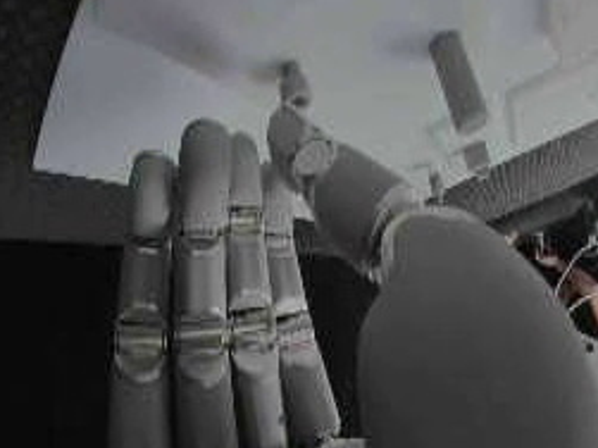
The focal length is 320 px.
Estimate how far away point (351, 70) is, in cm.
14.4
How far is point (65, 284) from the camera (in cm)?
22.3
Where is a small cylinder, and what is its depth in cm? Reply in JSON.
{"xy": [458, 79], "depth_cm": 12.7}
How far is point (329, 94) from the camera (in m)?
0.158
